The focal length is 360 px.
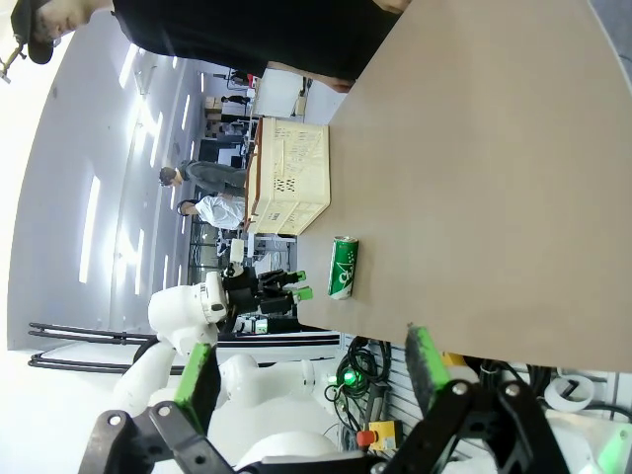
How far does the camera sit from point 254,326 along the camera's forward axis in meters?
3.20

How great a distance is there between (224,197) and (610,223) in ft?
13.58

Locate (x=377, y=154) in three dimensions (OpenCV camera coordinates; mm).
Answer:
(121, -178, 685)

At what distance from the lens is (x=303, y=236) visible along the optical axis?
124.6 cm

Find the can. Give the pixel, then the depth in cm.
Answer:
(343, 268), 77.4 cm

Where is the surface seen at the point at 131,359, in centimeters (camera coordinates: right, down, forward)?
(-95.9, 60.0, 160.9)

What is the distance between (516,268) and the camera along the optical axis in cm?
33.4

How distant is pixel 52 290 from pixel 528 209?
11.341 ft

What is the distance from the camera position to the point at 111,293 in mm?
3928

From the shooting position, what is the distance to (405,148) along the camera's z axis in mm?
577

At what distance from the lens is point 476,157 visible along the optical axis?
403mm

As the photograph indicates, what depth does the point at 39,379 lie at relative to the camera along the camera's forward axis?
4.619ft

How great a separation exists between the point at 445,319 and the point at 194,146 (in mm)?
6153

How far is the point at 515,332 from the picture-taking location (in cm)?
32.7

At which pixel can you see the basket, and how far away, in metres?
(292,177), 0.941 metres

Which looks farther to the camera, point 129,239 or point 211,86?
point 211,86

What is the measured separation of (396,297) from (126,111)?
4858 mm

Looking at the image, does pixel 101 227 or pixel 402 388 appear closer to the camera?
pixel 402 388

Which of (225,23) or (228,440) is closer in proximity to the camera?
(225,23)
